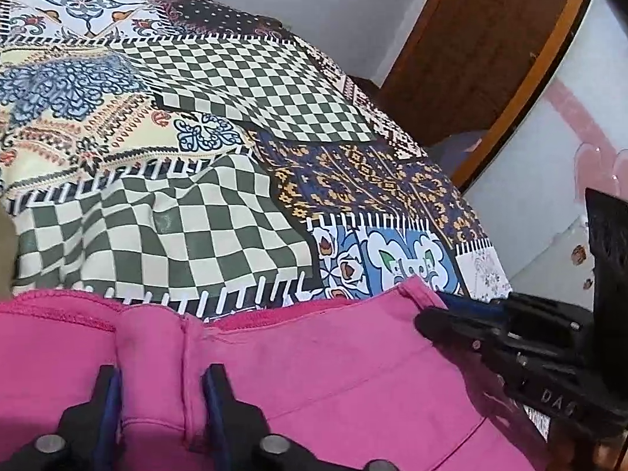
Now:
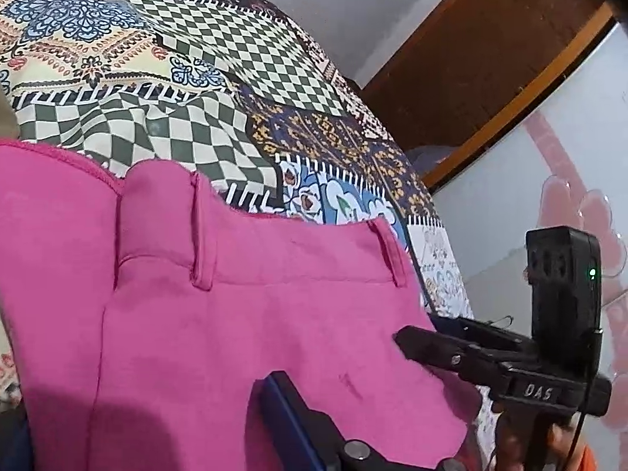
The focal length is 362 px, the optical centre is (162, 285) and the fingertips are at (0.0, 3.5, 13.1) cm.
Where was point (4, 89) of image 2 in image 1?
out of view
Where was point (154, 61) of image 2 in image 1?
[156, 130]
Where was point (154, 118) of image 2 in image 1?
[163, 210]
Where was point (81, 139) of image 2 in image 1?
[81, 260]
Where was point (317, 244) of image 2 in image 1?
[340, 337]
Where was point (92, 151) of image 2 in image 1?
[92, 280]
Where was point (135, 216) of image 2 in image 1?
[127, 376]
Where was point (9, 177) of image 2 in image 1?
out of view
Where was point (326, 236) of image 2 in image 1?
[352, 322]
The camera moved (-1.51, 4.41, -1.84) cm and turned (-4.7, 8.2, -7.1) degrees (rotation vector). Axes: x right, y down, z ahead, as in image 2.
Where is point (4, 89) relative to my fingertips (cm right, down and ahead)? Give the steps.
In image 1: out of view, so can't triangulate
Depth by eye ≈ 20.3 cm
Right of the camera ≈ -10.8 cm
Down from the camera ≈ -13.4 cm
From the fingertips = (right, down, depth) − fingertips = (-10.8, -13.4, 20.3) − (0.0, 3.5, 13.1) = (-10.8, -16.9, 7.2) cm
Between the fingers? no
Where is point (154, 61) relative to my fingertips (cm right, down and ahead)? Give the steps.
In image 1: (156, 130)
Lens distortion: too large to triangulate
Depth by eye ≈ 23.1 cm
Right of the camera ≈ -0.6 cm
Down from the camera ≈ -16.6 cm
From the fingertips = (right, down, depth) − fingertips = (-0.6, -16.6, 23.1) − (0.0, 3.5, 13.1) = (-0.6, -20.1, 10.0) cm
Between the fingers? no
